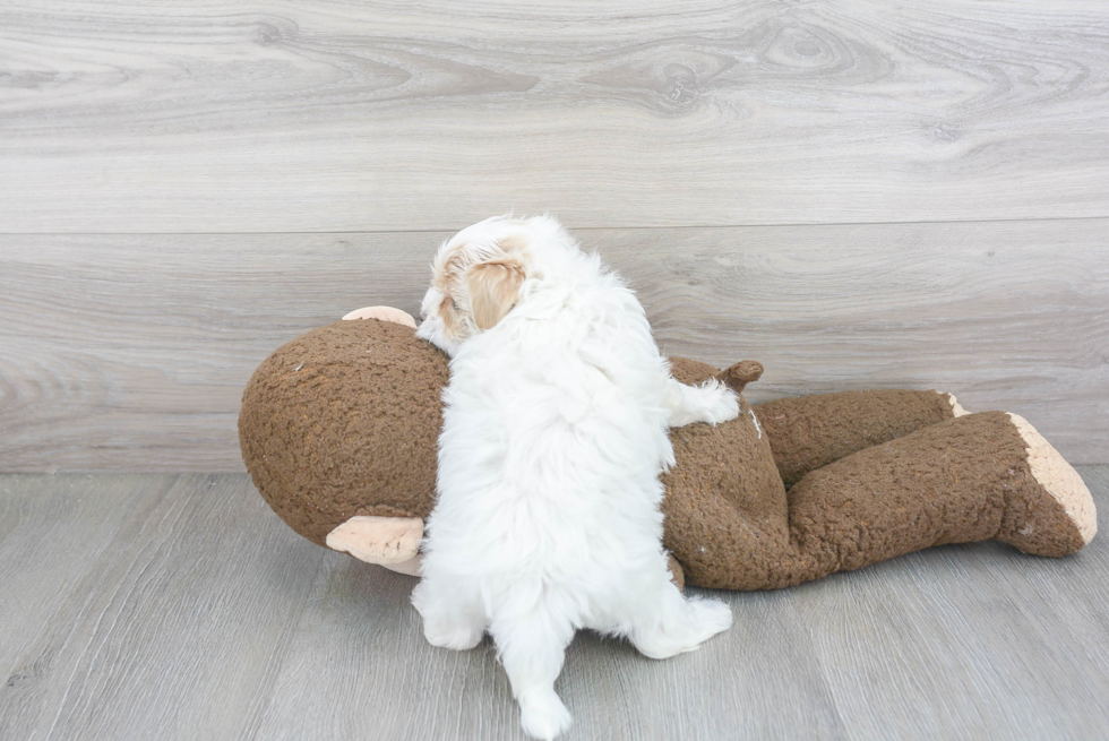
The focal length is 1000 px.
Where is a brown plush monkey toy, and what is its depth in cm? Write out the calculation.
Location: (721, 476)
Opposite edges: (239, 429), (1094, 510)
Size in the image = sqrt((1094 - 239)^2 + (510 - 429)^2) = 859 px
Real size ≈ 58.0 cm
Distance from the camera = focal length * real size / size in the image = 1000 * 58.0 / 859 = 67.5 cm
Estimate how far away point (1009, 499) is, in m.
0.69
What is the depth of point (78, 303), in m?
0.81
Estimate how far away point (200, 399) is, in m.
0.84
